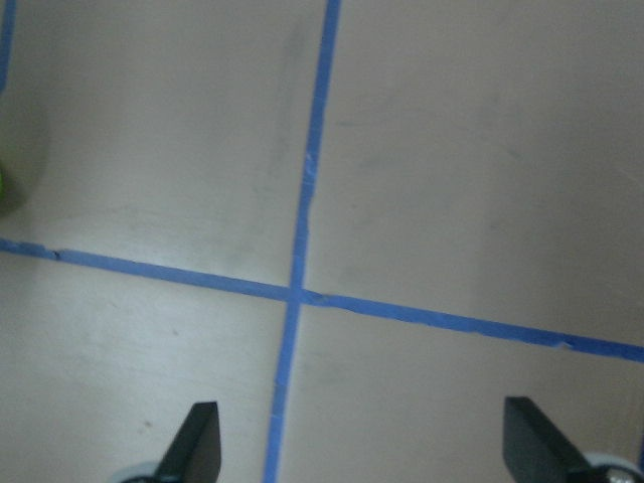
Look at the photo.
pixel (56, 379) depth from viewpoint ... 34.8 centimeters
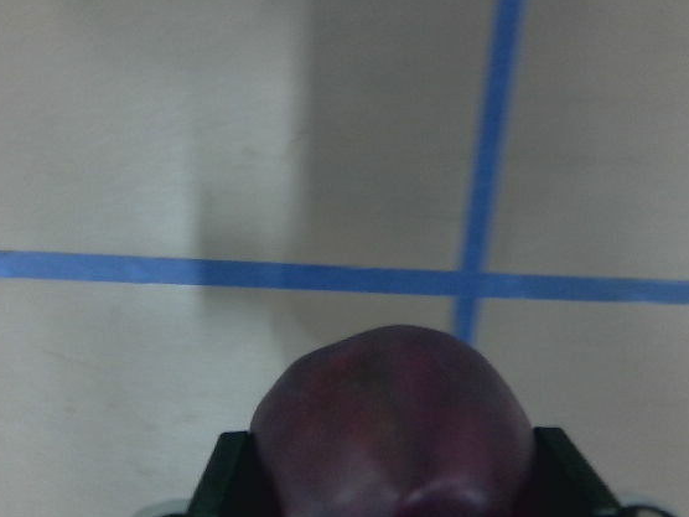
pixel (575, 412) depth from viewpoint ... 27.0 centimeters
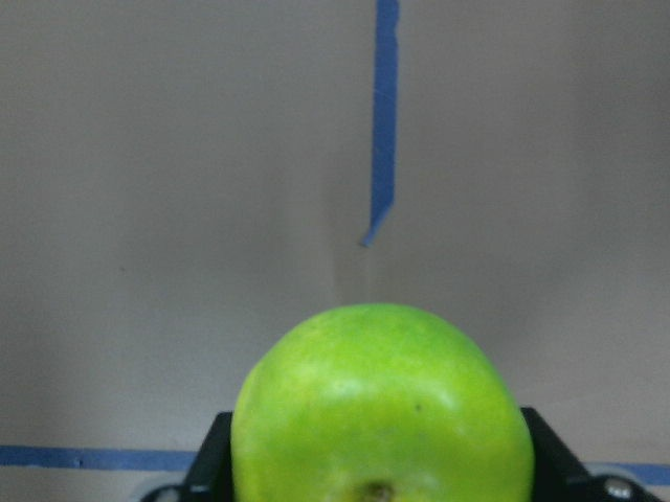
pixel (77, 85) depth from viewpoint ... 21.0 centimeters
